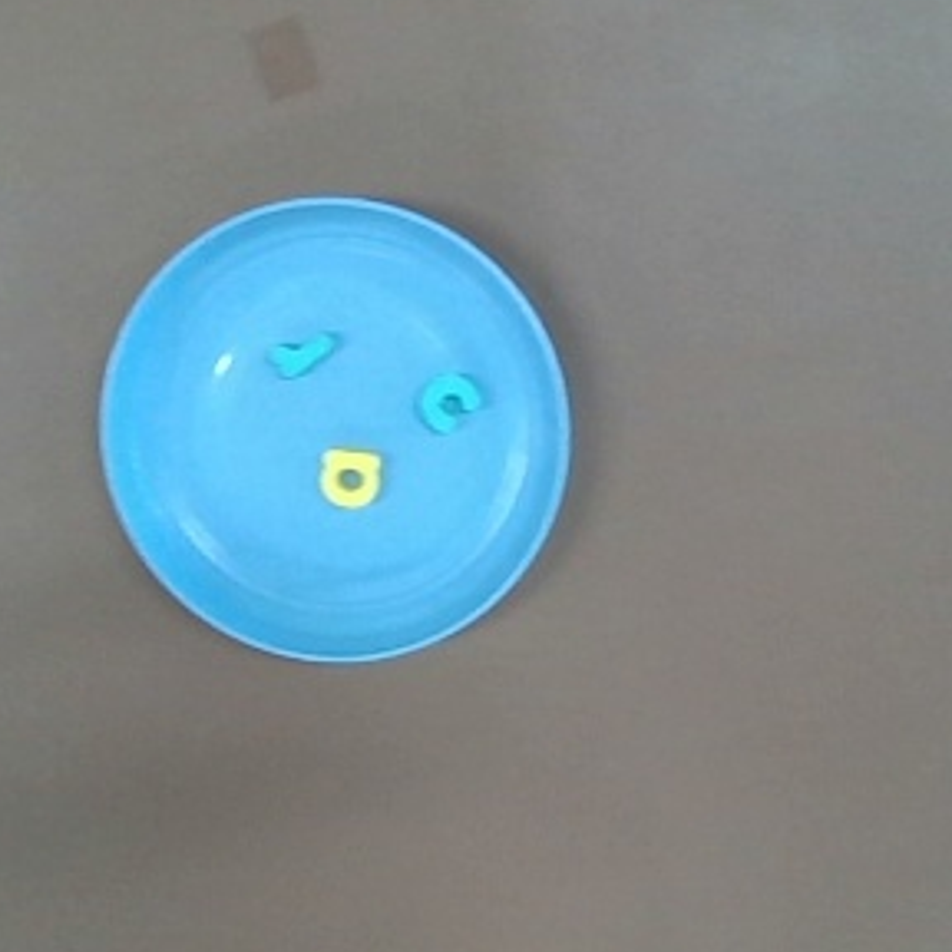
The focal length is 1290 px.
the blue plate_width - 198 millimetres.
the blue plate depth value - 557 millimetres.
